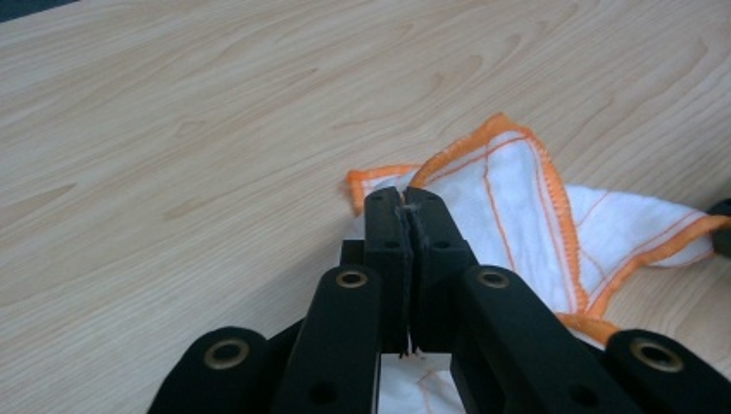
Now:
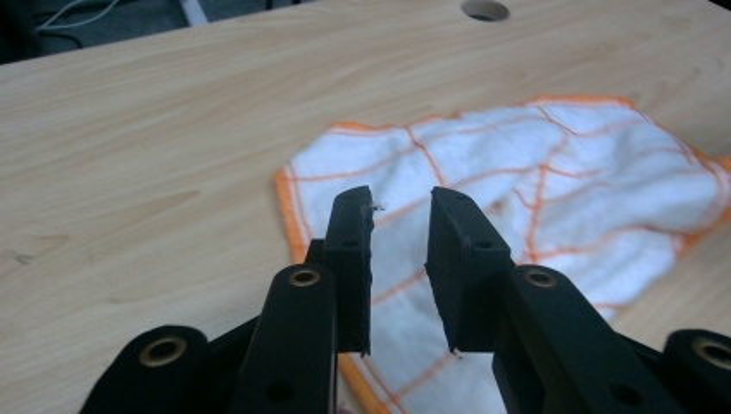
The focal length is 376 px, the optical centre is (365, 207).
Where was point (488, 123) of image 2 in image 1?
[374, 80]
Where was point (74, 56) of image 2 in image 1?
out of view
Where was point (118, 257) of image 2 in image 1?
out of view
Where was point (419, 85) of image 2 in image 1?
[306, 48]
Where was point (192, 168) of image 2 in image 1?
[66, 161]
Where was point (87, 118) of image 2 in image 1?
out of view
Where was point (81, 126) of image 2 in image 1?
out of view
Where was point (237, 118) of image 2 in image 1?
[113, 103]
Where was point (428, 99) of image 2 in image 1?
[314, 62]
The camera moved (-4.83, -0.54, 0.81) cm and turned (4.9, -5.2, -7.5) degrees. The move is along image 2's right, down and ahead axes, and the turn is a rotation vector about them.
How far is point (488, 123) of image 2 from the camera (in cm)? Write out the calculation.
In image 1: (374, 80)
Lens distortion: small
With the camera's turn undone = (374, 80) rotated by (-4.9, 5.2, 7.5) degrees = (422, 118)
Shift in x = 422 - 488 = -66 px
Pixels from centre = 422 - 365 = 57 px
Depth = (focal length * move right - pixels from centre * move ahead) / shift = (376 * (-4.83) - 57 * 0.81) / (-66) = (-1816.08 - 46.17) / (-66) = -1862.25 / (-66) = 28.2 cm
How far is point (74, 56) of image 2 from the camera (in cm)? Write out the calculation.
In image 1: out of view, so can't triangulate
Depth ~ 30.8 cm
